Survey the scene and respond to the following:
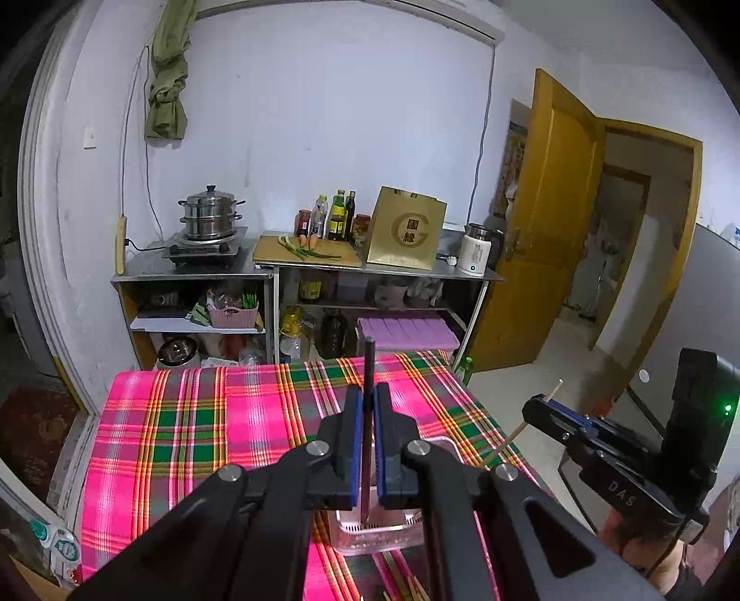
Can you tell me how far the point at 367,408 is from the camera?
11.6cm

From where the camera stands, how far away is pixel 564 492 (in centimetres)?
101.2

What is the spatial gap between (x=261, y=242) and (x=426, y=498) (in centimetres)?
125.1

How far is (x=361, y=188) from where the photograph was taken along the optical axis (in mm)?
1395

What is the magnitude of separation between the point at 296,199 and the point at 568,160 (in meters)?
1.568

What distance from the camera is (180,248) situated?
922mm

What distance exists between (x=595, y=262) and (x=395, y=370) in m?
3.854

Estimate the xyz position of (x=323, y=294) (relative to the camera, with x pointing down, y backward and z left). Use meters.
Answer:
(-0.124, -1.513, 0.225)

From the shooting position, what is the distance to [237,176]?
1.196 meters

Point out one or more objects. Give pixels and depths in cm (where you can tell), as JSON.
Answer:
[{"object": "kettle", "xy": [477, 250], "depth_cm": 122.5}, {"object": "yellow door", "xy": [532, 222], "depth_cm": 130.4}, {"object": "steamer pot", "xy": [211, 217], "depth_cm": 99.2}, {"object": "pale pink holder", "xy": [375, 536], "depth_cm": 24.8}, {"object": "gold bag", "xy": [407, 229], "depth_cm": 110.0}, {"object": "dark chopstick", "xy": [369, 370]}]

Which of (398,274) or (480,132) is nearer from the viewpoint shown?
(398,274)

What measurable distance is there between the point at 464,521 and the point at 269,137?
1.518 m

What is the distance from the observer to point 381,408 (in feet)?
0.328

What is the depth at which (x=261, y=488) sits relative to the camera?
0.062 metres

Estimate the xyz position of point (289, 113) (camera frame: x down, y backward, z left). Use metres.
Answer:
(-1.005, -1.099, 0.375)

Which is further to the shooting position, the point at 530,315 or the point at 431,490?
the point at 530,315

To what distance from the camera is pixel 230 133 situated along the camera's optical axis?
106.9cm
